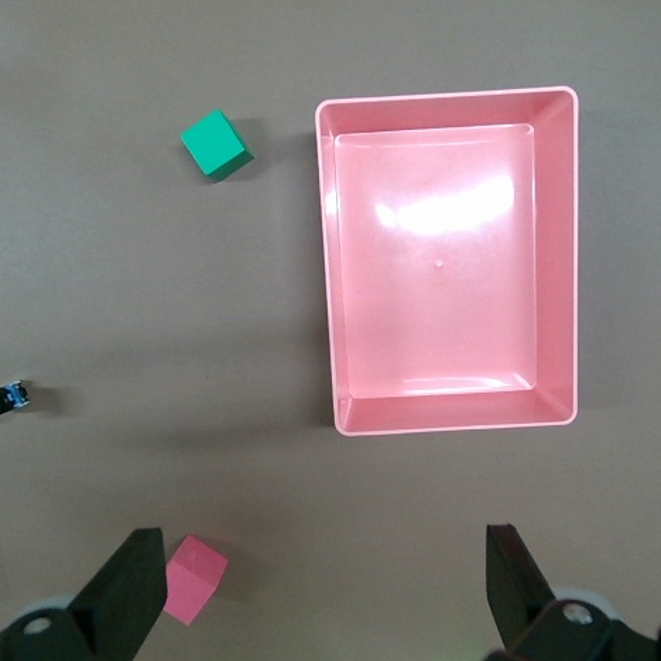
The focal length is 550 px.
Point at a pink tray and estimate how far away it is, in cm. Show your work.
Pixel: (555, 261)
Edges: (445, 95), (464, 428)
Apparent size = √((464 - 445)² + (428 - 95)²) = 334 px
Actual size ≈ 32.6 cm
Distance from the camera = focal length · actual size / apparent size = 550 · 32.6 / 334 = 53.7 cm
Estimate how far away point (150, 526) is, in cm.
67.0
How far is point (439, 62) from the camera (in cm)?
58.0
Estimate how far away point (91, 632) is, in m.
0.112
